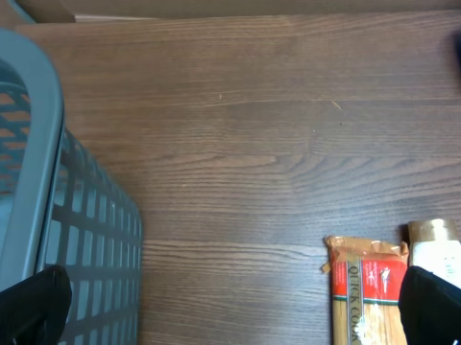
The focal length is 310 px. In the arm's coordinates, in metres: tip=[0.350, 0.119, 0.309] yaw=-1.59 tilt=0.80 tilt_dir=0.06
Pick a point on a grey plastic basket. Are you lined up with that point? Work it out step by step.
Grey plastic basket: pixel (27, 209)
Spot straight below the gripper: (249, 283)
Offset right in the picture ≈ -0.099 m
Offset up in the picture ≈ 0.032 m
Picture right, in the arm's axes = (cos(yaw), sin(yaw)) = (cos(-1.59), sin(-1.59)) = (-0.019, -1.000)
Picture up, in the arm's axes = (-sin(yaw), cos(yaw)) = (1.000, -0.019)
Move = offset right × picture right + offset up × picture up = -0.099 × (-0.019, -1.000) + 0.032 × (1.000, -0.019) = (0.034, 0.098) m
New position = tip + move = (0.350, 0.119) + (0.034, 0.098) = (0.384, 0.217) m
Distance to move = √(0.034² + 0.098²) = 0.104 m
Lined up (within 0.02 m)? 0.104 ≥ 0.02, so no
